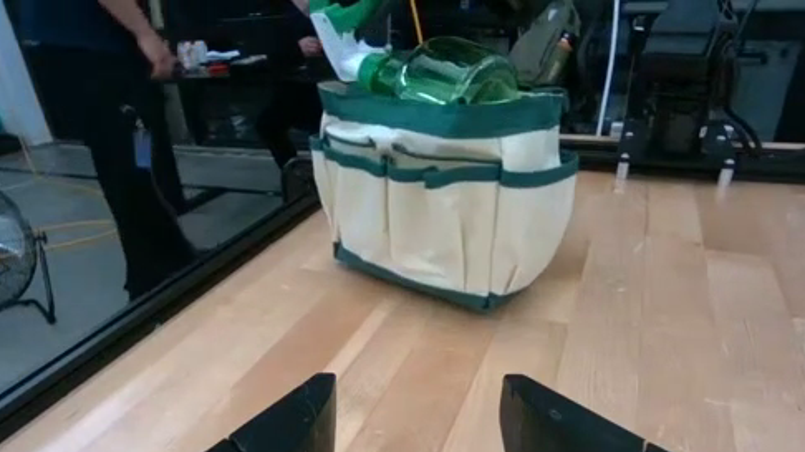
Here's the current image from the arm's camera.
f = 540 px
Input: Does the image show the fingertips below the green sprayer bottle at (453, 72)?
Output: Yes.
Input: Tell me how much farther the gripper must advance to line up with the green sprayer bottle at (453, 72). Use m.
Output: 0.295 meters from the fingertips.
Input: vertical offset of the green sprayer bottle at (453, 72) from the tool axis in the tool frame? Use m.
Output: The gripper should go 0.079 meters up.
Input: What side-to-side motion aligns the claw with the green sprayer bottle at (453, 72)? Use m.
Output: 0.046 meters to the right, approximately.
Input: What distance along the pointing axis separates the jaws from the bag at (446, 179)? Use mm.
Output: 258 millimeters or so.
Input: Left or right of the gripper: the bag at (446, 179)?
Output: right
